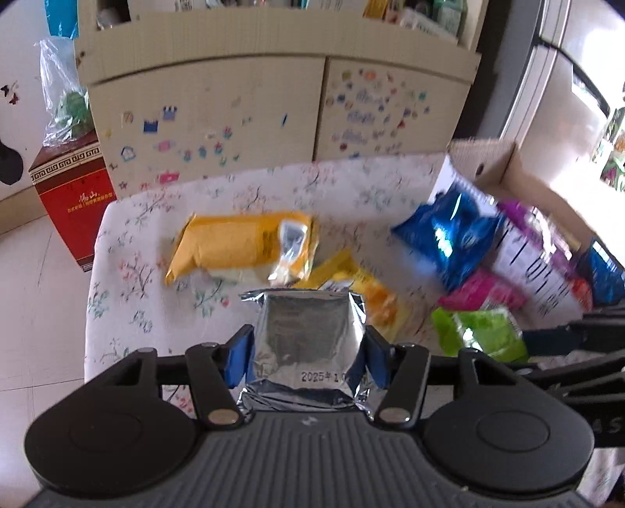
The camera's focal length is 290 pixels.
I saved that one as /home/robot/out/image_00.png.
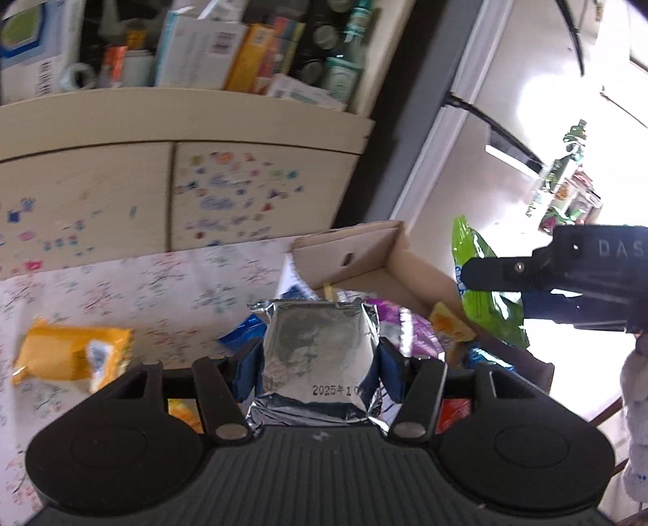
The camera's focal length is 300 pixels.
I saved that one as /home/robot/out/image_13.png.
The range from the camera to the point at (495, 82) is 31.4 cm.
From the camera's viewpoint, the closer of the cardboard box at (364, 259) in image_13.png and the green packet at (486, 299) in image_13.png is the green packet.
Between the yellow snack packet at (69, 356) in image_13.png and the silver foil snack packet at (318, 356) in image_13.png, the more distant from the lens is the yellow snack packet.
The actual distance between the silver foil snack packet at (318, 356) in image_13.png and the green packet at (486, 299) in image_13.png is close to 9.9 cm.
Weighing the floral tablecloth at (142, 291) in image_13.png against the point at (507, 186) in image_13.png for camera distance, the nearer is the floral tablecloth at (142, 291) in image_13.png.
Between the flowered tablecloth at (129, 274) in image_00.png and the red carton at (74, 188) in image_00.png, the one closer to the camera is the flowered tablecloth.
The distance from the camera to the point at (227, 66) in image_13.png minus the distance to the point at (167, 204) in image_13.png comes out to -6.3 cm.
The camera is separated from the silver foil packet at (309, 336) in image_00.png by 12.4 cm.
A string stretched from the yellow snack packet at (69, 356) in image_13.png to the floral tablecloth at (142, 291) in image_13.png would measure 13.9 cm.
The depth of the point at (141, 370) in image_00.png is 7.5 cm.
